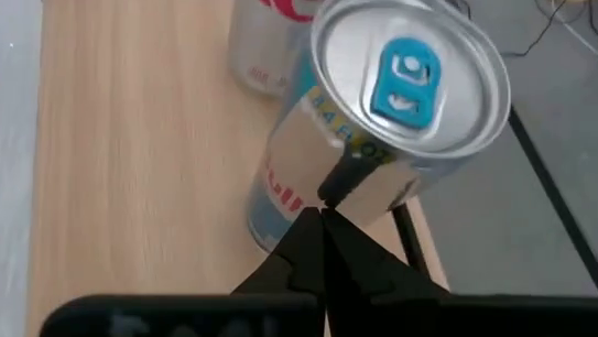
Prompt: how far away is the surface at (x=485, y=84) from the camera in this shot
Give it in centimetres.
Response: 10.4

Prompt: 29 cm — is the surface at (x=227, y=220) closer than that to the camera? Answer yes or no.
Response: yes

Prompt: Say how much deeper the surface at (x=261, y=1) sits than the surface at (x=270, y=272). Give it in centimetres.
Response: 10.3

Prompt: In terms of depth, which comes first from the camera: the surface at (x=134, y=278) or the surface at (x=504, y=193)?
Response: surface at (x=134, y=278)

